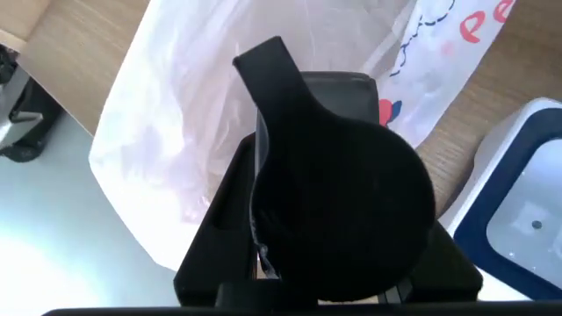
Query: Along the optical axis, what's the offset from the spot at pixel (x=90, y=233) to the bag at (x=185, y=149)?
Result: -1.114 meters
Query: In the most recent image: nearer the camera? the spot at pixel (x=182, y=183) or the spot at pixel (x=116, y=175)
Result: the spot at pixel (x=116, y=175)
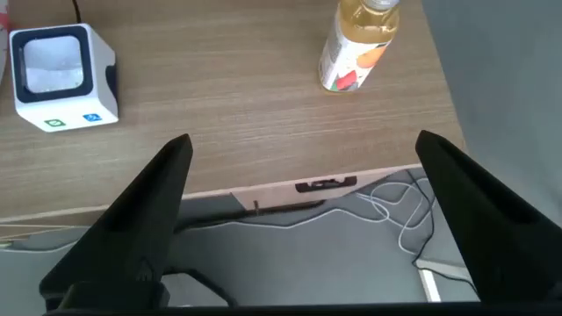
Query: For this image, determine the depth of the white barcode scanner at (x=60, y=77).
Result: 0.341 meters
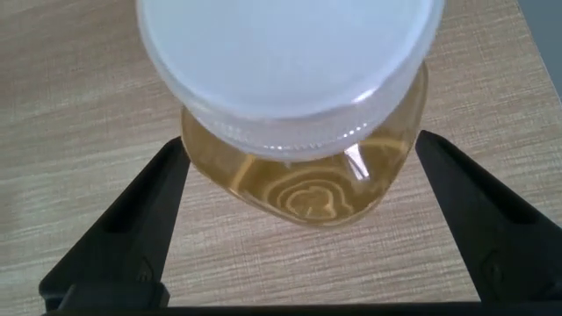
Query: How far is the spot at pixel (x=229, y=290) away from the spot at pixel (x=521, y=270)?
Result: 0.174 meters
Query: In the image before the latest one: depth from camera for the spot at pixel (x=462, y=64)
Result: 1.355 meters
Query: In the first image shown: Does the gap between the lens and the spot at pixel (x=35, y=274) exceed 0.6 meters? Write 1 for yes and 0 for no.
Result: 1
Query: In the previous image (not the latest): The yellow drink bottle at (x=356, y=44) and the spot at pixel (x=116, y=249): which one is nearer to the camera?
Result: the spot at pixel (x=116, y=249)
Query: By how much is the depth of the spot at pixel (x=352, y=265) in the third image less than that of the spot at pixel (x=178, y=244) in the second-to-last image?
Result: 0.847 meters
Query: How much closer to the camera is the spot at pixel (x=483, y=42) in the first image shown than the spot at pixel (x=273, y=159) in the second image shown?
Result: 0.240 meters
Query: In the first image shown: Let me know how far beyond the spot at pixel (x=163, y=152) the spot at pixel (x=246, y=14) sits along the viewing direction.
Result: 0.034 meters
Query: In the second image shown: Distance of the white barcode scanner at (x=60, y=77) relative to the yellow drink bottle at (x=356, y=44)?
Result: 0.346 meters
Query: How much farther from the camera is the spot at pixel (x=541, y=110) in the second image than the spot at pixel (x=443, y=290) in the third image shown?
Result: 1.134 meters
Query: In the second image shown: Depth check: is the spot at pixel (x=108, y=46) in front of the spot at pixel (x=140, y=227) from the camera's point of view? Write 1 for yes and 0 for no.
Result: 0
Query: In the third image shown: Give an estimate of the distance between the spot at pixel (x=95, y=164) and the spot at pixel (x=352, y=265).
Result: 0.212 meters
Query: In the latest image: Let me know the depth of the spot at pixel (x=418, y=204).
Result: 0.198 meters
